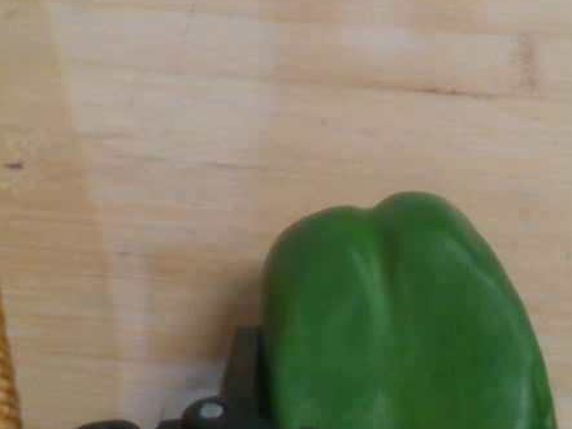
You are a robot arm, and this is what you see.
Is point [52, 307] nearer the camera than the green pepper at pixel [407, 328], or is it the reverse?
the green pepper at pixel [407, 328]

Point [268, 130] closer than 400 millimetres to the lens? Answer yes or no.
yes

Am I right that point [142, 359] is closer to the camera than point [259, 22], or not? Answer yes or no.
yes

